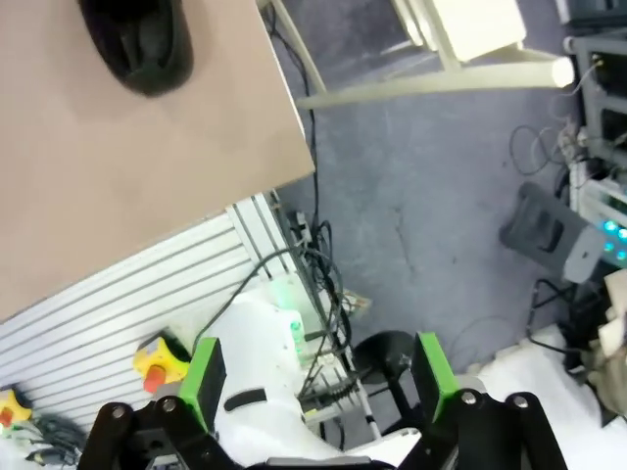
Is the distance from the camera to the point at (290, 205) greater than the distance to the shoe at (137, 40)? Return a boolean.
True
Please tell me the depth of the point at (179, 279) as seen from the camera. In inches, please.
21.7
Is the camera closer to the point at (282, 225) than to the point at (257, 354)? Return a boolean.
False
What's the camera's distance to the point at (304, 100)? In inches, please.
44.2
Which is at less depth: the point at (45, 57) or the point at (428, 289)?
point at (45, 57)
